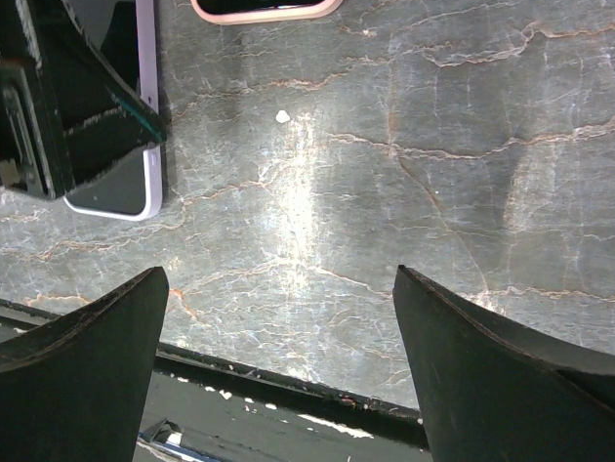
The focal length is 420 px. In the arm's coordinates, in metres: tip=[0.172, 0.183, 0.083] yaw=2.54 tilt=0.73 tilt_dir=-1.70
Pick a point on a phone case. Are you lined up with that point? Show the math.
Phone case: pixel (257, 15)
Going straight down, the gripper lands at: (336, 228)
Gap right in the picture ≈ -0.035 m
Gap up in the picture ≈ 0.101 m
Picture right, in the arm's axes = (cos(yaw), sin(yaw)) = (cos(2.54), sin(2.54)) = (-0.824, 0.566)
Picture up, in the arm's axes = (-sin(yaw), cos(yaw)) = (-0.566, -0.824)
Move = gap right × picture right + gap up × picture up = -0.035 × (-0.824, 0.566) + 0.101 × (-0.566, -0.824) = (-0.028, -0.103) m
New position = tip + move = (0.172, 0.183) + (-0.028, -0.103) = (0.144, 0.080) m
Distance to move = √((-0.028)² + (-0.103)²) = 0.107 m
Lined up (within 0.02 m)? 0.107 ≥ 0.02, so no
